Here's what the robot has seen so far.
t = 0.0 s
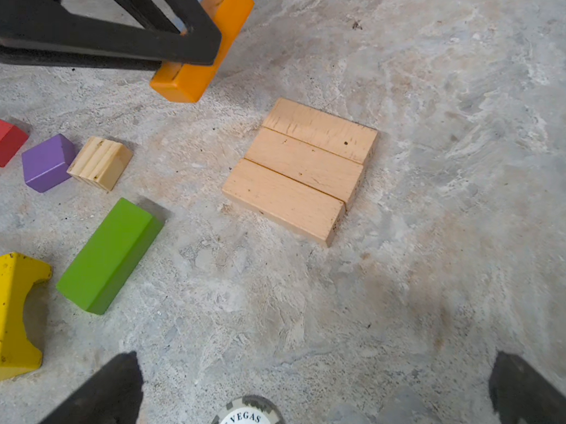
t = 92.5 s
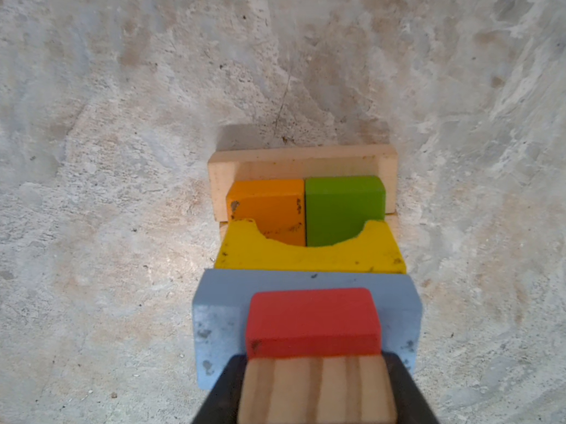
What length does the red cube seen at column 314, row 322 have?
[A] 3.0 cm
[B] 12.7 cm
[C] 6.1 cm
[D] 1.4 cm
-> A
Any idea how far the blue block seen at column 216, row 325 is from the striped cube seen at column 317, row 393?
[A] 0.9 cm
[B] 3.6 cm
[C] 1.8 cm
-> B
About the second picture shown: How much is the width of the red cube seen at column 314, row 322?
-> 1.5 cm
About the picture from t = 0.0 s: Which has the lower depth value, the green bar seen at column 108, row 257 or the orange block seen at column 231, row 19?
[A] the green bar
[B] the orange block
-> B
